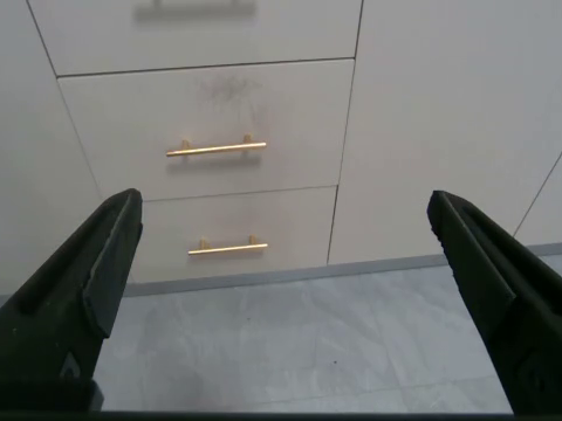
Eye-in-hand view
1. Would you say the point at x=238, y=335 lies more than 180cm from where the camera is? Reply YES or NO.
NO
2. Tell me if the point at x=219, y=177 is farther away than the point at x=135, y=53. Reply YES or NO.
YES
3. Determine the distance from the point at x=468, y=343 to the point at x=539, y=22. Give it in centimeters. Tell me briefly.
Around 60.3cm.
4. The point at x=539, y=22 is it farther from camera than the point at x=468, y=343? Reply YES or NO.
NO
